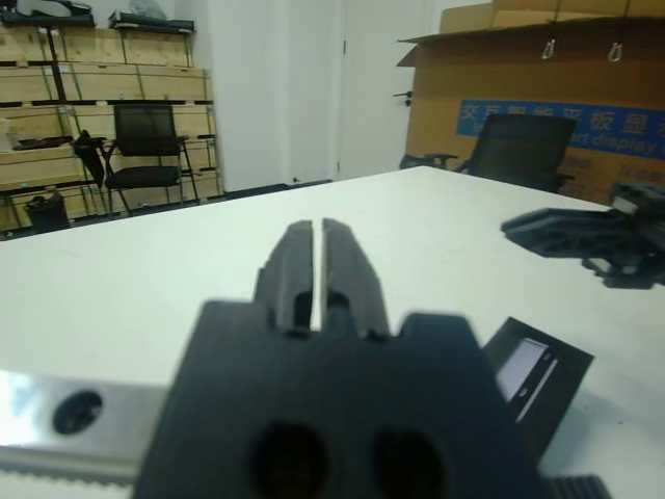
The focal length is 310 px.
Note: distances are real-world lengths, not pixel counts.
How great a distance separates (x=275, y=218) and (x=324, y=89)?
2592 millimetres

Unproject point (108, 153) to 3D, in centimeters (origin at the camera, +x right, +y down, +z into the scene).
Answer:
(-137.0, -64.8, 203.7)

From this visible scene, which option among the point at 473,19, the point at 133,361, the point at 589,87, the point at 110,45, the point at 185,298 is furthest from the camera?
the point at 110,45

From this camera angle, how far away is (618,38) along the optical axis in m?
1.201

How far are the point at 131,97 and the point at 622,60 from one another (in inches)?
113.57

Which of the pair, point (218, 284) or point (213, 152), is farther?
point (213, 152)

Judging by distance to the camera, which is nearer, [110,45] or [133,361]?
[133,361]

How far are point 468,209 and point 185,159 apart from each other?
2551 mm

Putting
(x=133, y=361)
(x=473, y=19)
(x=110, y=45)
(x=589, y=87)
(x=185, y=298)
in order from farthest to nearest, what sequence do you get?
1. (x=110, y=45)
2. (x=473, y=19)
3. (x=589, y=87)
4. (x=185, y=298)
5. (x=133, y=361)

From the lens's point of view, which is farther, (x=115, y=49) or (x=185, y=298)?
(x=115, y=49)

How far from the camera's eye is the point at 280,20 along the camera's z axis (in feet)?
7.732

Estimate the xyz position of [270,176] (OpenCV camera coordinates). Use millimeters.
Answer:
(-407, -696, 2865)

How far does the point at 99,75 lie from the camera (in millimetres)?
2146

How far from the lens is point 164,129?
88.29 inches

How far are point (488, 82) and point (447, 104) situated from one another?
0.256 m

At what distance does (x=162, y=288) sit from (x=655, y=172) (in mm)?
1887

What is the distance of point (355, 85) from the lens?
2.548 metres

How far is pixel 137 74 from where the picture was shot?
88.87 inches

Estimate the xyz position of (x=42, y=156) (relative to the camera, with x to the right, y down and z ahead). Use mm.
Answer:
(-1789, -619, 1986)

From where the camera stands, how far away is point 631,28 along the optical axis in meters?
1.157

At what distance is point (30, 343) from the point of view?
0.260 metres

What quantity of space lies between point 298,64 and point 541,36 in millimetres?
1734

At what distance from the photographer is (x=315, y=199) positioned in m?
0.616
